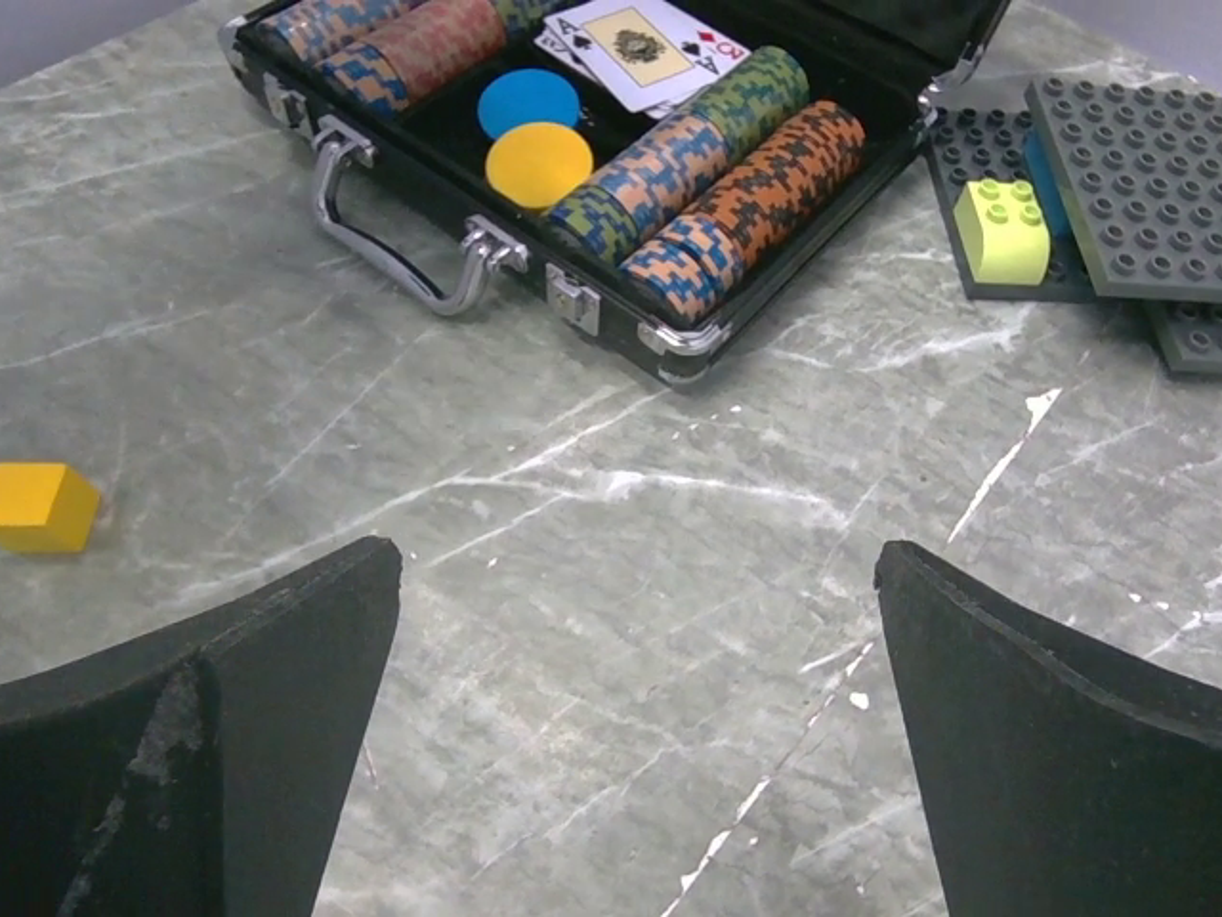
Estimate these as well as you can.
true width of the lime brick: 39 mm
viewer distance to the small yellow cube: 284 mm
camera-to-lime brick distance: 378 mm
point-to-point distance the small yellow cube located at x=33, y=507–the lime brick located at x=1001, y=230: 403 mm
